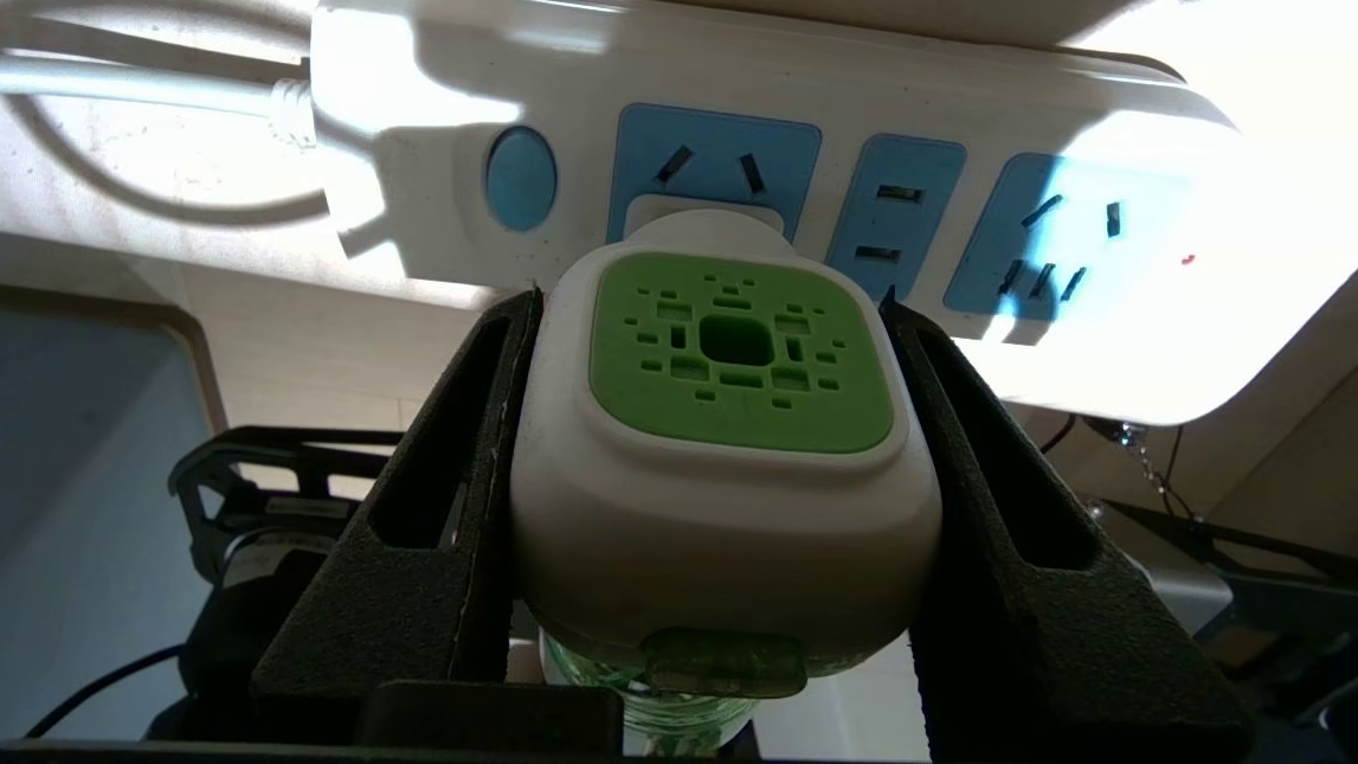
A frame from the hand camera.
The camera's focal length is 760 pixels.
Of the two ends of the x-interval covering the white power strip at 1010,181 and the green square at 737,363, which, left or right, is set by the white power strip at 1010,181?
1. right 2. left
1. right
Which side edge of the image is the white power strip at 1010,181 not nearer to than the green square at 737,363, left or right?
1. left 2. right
1. left
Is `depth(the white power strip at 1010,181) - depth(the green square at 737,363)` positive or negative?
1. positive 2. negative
1. positive
